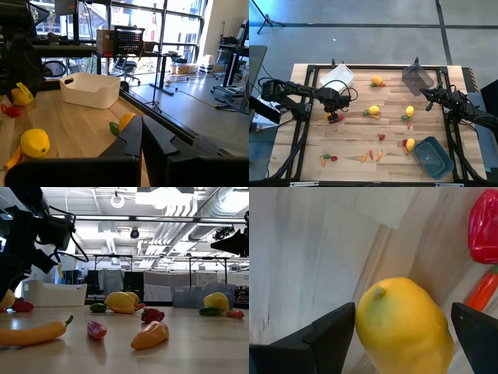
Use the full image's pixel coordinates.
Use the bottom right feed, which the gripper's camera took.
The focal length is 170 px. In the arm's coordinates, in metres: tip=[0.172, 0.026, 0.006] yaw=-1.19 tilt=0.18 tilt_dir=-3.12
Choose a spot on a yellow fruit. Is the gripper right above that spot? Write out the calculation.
Yellow fruit: pixel (403, 327)
Spot straight below the gripper: (405, 311)
Error right in the image ~ -0.001 m
Error up in the image ~ 0.004 m
Image right, in the arm's axes = (cos(yaw), sin(yaw)) = (cos(-1.19), sin(-1.19)) = (0.372, -0.928)
Image up, in the arm's axes = (-sin(yaw), cos(yaw)) = (0.928, 0.372)
Move = error right * image right + error up * image up = -0.001 * (0.372, -0.928) + 0.004 * (0.928, 0.372) = (0.003, 0.002) m
Target = tip + move = (0.172, 0.026) + (0.003, 0.002) = (0.175, 0.028) m
Length of the move = sqrt(0.003**2 + 0.002**2) = 0.004 m
Lined up (within 0.02 m)? 0.004 < 0.02, so yes
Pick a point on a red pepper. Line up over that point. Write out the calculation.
Red pepper: pixel (497, 227)
Spot straight below the gripper: (405, 311)
Error right in the image ~ 0.046 m
Error up in the image ~ 0.053 m
Image right, in the arm's axes = (cos(yaw), sin(yaw)) = (cos(-1.19), sin(-1.19)) = (0.372, -0.928)
Image up, in the arm's axes = (-sin(yaw), cos(yaw)) = (0.928, 0.372)
Move = error right * image right + error up * image up = 0.046 * (0.372, -0.928) + 0.053 * (0.928, 0.372) = (0.066, -0.023) m
Target = tip + move = (0.172, 0.026) + (0.066, -0.023) = (0.238, 0.003) m
Length of the move = sqrt(0.066**2 + (-0.023)**2) = 0.070 m
Lined up before the move (within 0.02 m)? 0.070 >= 0.02, so no
